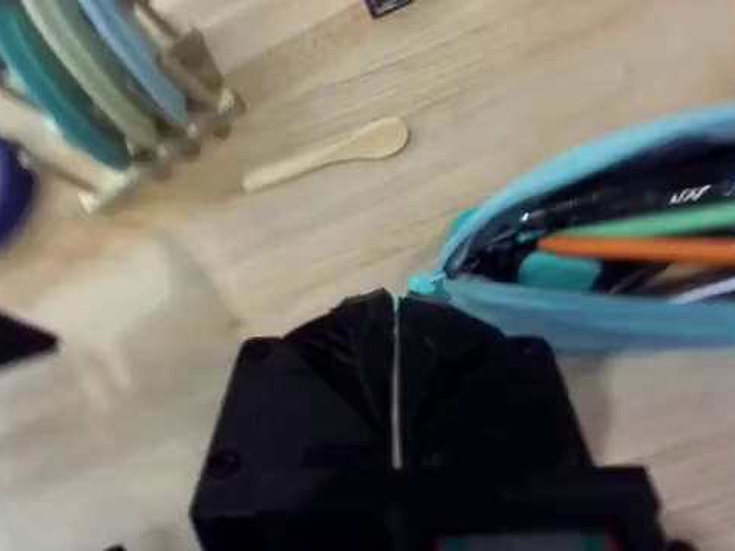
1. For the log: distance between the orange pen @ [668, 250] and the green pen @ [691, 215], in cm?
approx. 2.1 cm
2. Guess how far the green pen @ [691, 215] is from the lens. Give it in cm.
approx. 25.1 cm
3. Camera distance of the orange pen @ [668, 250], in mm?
approx. 248 mm
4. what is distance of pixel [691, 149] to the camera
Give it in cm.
approx. 24.4 cm
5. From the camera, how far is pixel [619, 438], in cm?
approx. 28.4 cm
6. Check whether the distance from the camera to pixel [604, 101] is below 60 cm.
yes
